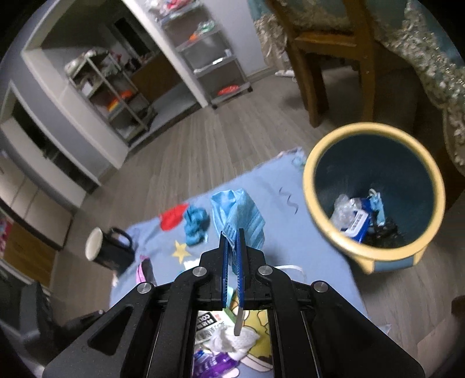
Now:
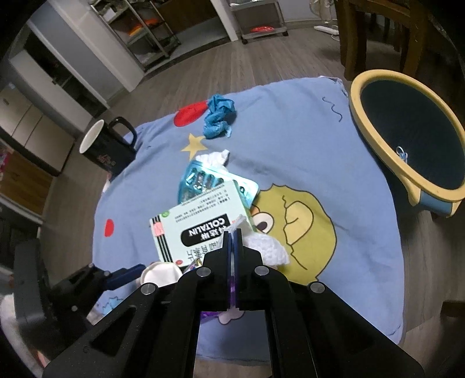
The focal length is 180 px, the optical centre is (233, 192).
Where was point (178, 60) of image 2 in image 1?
[158, 132]
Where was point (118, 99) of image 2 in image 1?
[108, 177]
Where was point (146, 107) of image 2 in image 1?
[135, 187]
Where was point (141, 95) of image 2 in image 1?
[129, 174]
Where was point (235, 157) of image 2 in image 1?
hidden
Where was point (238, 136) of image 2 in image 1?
[213, 241]
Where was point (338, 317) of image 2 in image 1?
on the gripper
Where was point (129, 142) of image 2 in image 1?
[127, 244]
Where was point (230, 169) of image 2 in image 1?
hidden
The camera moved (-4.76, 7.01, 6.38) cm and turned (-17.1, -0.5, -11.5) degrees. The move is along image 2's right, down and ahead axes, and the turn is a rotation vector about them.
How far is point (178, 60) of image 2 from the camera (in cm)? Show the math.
In image 1: (158, 132)
Lens distortion: too large to triangulate
Estimated depth ≈ 128.5 cm
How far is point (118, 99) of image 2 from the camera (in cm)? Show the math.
In image 1: (108, 177)
Lens distortion: too large to triangulate
Estimated depth ≈ 147.7 cm
